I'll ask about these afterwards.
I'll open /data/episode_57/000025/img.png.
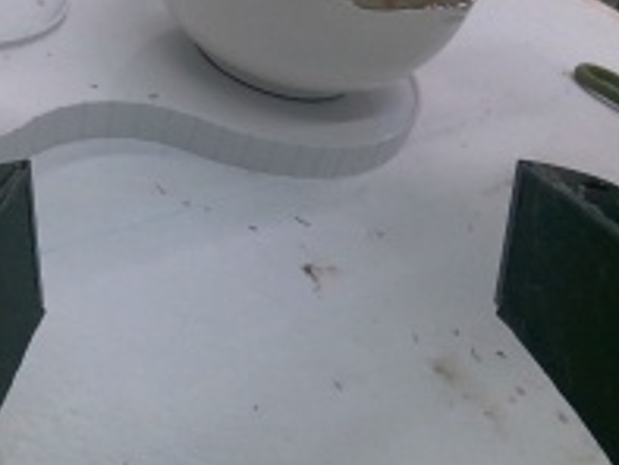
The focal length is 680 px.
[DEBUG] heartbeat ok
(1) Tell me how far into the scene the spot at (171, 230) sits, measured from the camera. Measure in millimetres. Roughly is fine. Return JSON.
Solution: {"answer_mm": 219}
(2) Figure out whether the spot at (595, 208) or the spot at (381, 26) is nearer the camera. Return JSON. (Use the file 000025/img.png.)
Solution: {"answer": "spot at (595, 208)"}
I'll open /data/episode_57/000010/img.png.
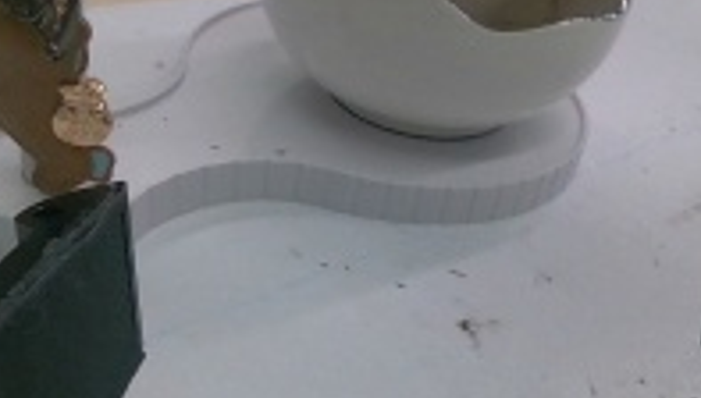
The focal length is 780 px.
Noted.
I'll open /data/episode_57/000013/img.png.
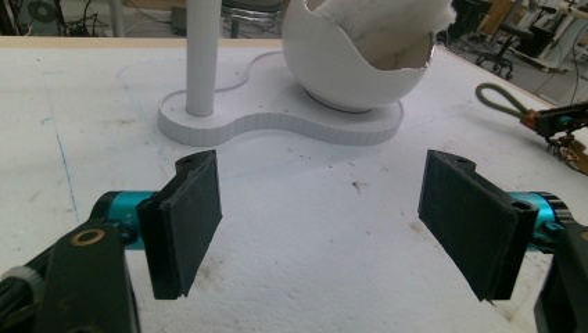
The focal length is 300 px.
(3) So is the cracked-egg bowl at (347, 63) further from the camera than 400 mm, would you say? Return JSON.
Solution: {"answer": false}
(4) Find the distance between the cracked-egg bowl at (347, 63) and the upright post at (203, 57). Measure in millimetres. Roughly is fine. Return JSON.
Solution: {"answer_mm": 105}
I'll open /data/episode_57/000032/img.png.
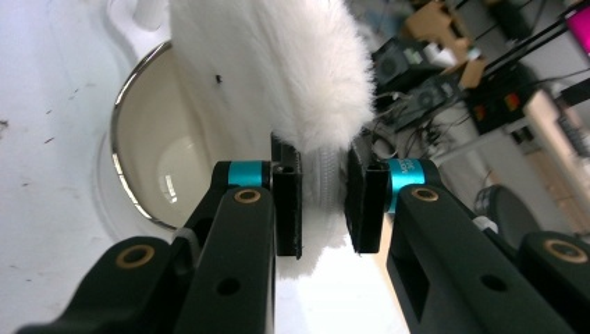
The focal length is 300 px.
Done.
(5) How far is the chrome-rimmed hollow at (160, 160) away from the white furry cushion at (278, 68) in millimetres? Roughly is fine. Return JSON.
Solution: {"answer_mm": 145}
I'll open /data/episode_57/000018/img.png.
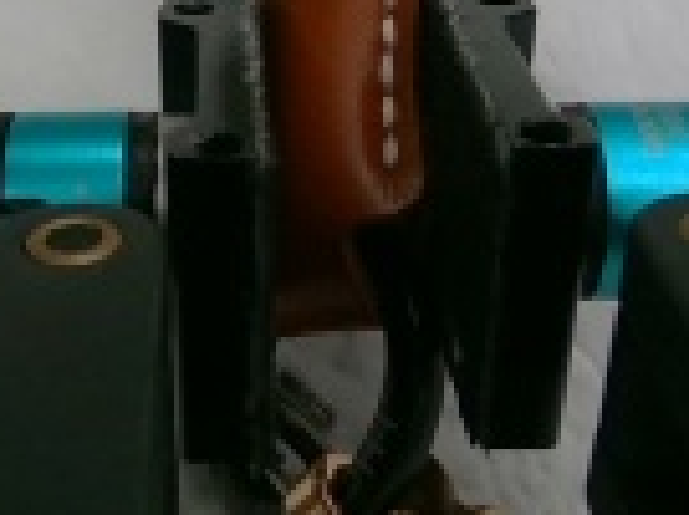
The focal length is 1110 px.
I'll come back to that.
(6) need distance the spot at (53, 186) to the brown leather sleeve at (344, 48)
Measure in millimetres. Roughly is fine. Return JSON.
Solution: {"answer_mm": 28}
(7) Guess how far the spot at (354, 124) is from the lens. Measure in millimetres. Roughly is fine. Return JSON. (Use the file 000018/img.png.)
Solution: {"answer_mm": 96}
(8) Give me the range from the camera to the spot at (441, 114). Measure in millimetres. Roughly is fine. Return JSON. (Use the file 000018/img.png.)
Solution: {"answer_mm": 94}
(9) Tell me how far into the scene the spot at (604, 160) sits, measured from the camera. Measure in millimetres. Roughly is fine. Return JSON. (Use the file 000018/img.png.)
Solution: {"answer_mm": 86}
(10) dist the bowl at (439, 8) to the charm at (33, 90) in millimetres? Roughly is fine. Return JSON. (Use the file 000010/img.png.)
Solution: {"answer_mm": 117}
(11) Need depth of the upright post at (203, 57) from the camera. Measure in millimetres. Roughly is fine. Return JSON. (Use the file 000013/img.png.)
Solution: {"answer_mm": 201}
